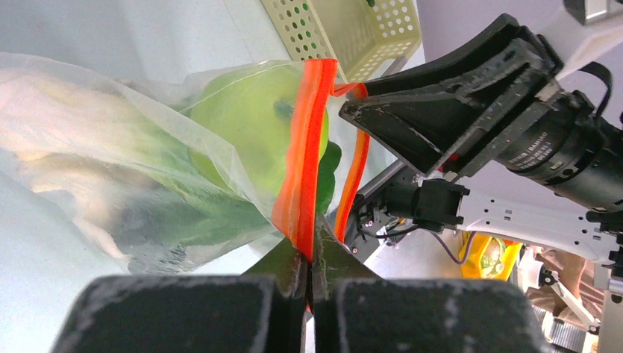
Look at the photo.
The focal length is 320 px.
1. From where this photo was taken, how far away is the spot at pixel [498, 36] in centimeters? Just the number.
21.0
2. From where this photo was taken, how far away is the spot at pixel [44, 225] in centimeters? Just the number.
27.9
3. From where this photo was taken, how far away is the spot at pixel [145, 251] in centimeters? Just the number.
32.8
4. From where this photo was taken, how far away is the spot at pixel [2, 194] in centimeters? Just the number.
26.1
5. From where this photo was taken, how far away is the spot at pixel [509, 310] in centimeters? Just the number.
3.2
